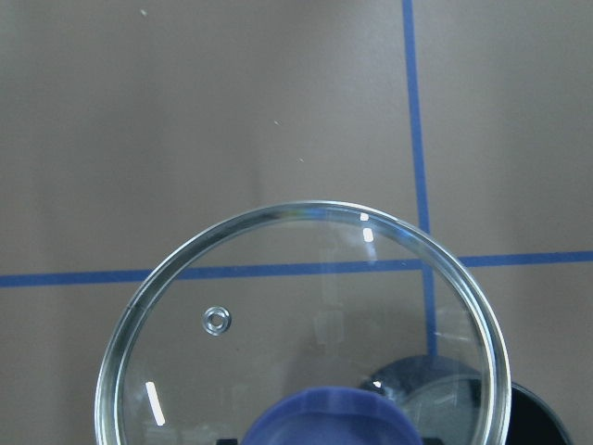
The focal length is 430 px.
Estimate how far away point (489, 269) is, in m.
0.405
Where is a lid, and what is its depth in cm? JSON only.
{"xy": [291, 298], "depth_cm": 38.5}
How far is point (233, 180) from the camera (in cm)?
38.3
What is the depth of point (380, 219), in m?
0.223
